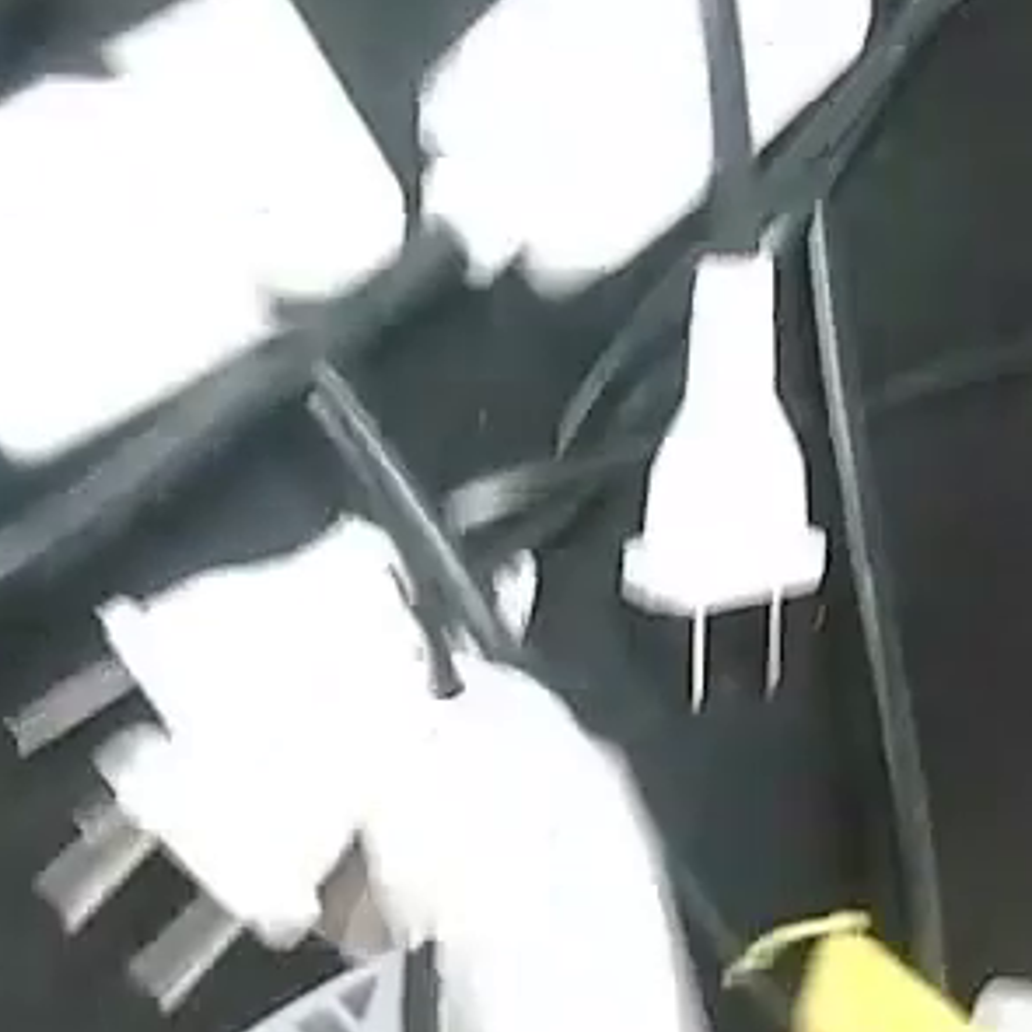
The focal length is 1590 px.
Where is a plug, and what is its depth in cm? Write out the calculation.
Pixel: (725, 543)
Edges: (655, 461), (807, 500)
Size in the image = sqrt((807 - 655)^2 + (500 - 461)^2) = 157 px
Actual size ≈ 2.0 cm
Distance from the camera = focal length * actual size / size in the image = 1590 * 2.0 / 157 = 20.3 cm
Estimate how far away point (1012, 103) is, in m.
0.220
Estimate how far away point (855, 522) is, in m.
0.215
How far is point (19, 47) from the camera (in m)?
0.174
